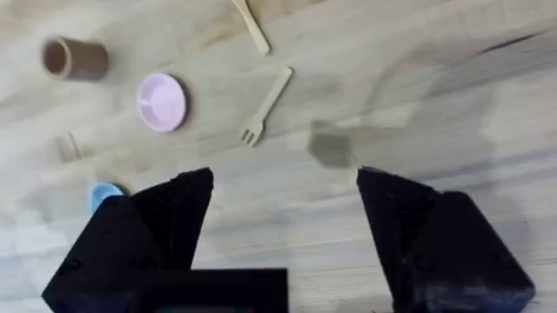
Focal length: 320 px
the wooden fork distance from viewpoint: 16 inches
the tan container grip opening: 2 inches
foreground pick, the pink plate vs the wooden spoon: the wooden spoon
